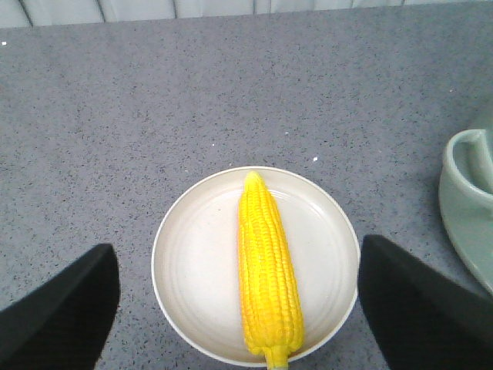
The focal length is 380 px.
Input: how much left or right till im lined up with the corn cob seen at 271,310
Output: right 1 inch
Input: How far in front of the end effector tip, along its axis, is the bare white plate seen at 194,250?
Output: 9 inches
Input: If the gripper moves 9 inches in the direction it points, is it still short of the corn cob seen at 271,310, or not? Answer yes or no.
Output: no
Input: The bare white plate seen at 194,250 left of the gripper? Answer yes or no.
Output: yes
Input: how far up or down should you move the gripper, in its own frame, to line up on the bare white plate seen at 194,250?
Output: down 6 inches
